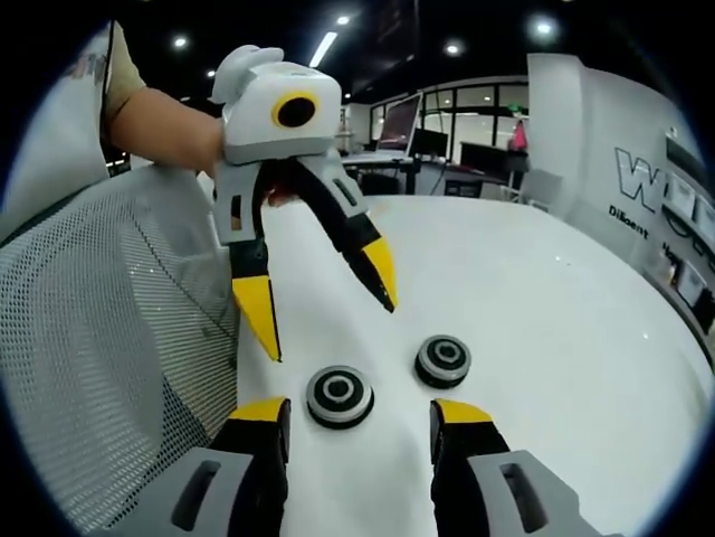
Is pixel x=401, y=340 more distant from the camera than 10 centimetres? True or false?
true
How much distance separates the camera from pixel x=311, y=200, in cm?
16.4 centimetres
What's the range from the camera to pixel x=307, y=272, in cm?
29.0 centimetres
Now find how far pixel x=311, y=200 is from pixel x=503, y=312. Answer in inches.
9.1 inches
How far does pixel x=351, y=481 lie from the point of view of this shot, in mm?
101 millimetres
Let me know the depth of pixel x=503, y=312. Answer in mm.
234 millimetres
